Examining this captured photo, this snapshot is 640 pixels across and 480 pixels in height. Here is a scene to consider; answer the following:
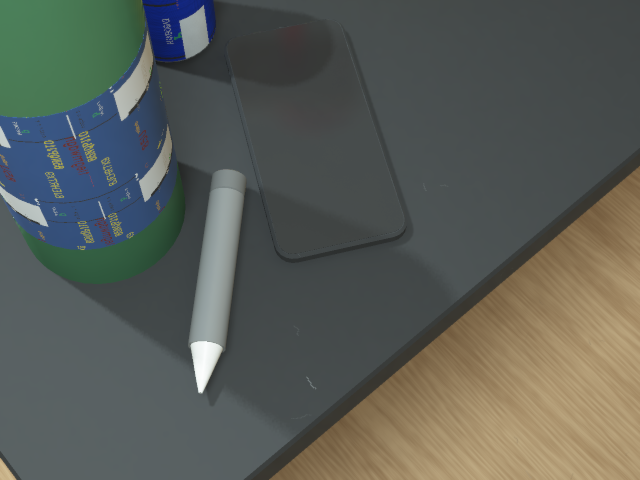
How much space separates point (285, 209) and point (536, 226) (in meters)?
0.136

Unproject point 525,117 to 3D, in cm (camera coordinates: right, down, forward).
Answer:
(11.7, -7.0, 59.1)

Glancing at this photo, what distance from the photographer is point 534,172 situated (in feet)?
1.883

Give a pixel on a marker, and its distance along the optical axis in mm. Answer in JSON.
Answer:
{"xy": [216, 272], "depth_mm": 524}

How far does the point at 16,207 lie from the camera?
484mm

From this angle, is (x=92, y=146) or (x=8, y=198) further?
(x=8, y=198)

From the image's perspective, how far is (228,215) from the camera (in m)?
0.539

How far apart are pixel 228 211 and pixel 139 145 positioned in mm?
93

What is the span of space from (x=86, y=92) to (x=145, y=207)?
4.12 inches

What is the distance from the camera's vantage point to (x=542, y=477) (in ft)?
3.900

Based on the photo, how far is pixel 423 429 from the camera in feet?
3.981

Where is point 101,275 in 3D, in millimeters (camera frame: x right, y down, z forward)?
(-112, 18, 532)

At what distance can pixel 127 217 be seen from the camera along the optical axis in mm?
492

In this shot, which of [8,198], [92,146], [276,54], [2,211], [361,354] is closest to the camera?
[92,146]

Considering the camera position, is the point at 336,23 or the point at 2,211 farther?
the point at 336,23

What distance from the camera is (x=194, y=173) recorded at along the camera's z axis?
57.2 cm

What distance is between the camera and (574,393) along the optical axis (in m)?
1.235

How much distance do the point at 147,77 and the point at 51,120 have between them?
0.163ft
